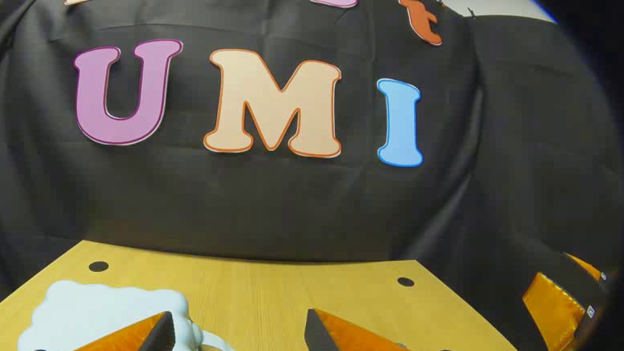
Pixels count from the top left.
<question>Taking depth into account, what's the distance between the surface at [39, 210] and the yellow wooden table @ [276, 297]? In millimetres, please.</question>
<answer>762</answer>
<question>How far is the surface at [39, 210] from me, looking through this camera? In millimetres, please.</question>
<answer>437</answer>
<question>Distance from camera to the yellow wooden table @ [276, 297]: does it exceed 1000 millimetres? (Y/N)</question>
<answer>N</answer>
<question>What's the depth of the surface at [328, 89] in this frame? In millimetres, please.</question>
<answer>637</answer>
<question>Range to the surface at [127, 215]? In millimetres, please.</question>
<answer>533</answer>
